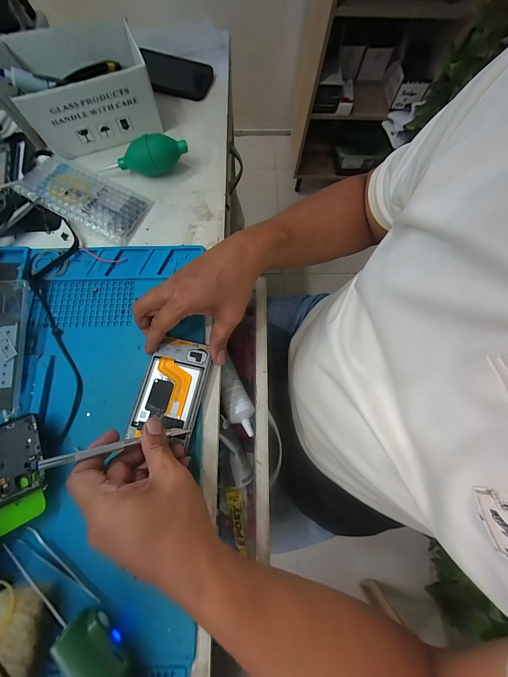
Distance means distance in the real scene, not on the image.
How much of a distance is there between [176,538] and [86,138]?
0.544 m

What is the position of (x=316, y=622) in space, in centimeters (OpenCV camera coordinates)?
(4.9, 22.4, 22.0)

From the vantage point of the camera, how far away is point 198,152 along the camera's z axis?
1.403 feet

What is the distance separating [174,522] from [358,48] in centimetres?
138.5

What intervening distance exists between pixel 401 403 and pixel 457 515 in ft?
0.267

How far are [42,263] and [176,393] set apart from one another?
10.54 inches

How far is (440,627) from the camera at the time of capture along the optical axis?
2.920 feet

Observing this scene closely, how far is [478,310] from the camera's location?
0.174 metres

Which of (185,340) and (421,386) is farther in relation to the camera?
(185,340)

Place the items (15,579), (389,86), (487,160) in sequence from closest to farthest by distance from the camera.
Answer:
(487,160) < (15,579) < (389,86)

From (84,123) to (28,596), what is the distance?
57.9cm

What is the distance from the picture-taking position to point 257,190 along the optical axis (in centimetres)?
143.3

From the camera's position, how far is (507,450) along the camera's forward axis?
0.164 meters

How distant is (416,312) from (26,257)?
47.9cm

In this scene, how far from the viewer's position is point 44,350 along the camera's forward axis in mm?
328

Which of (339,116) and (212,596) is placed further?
(339,116)

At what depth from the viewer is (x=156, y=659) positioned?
10.11 inches

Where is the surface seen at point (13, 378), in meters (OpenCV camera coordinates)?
(-0.282, 0.046, 0.307)

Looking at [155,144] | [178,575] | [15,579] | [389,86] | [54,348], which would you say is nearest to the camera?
[178,575]

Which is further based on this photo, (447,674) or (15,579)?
(15,579)

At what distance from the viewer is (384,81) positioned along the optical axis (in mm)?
967

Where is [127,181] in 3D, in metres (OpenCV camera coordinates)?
(-0.200, -0.246, 0.405)

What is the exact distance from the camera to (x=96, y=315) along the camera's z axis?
1.140 ft
